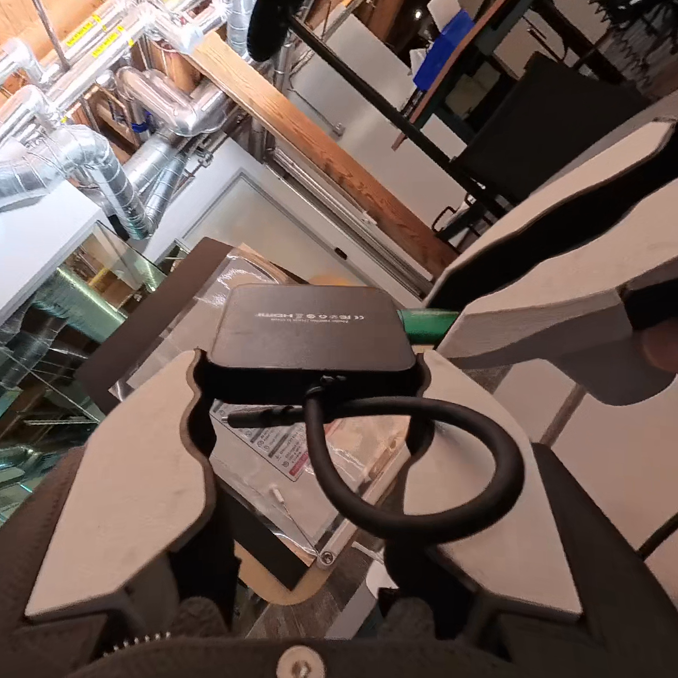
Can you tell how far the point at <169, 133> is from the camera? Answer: I'd estimate 344.5 cm.
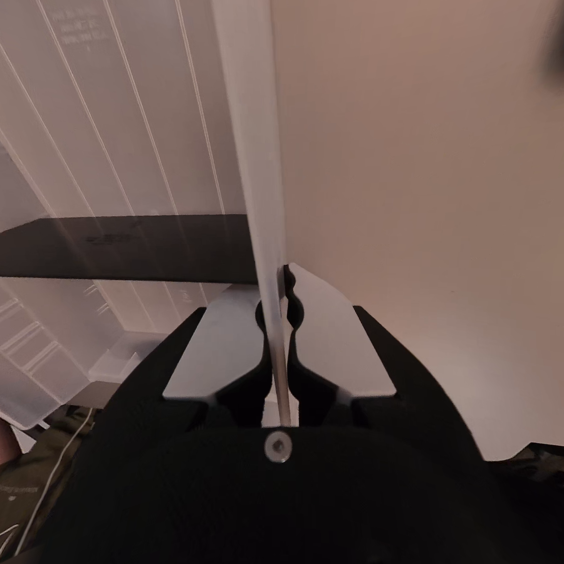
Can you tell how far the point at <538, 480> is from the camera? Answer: I'd estimate 137.2 cm.
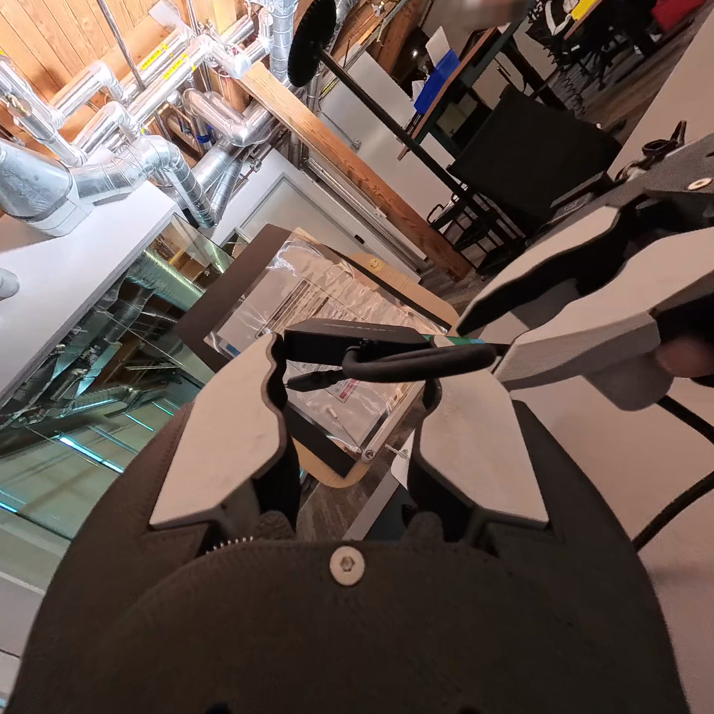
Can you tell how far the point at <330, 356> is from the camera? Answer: I'd estimate 12.4 cm.
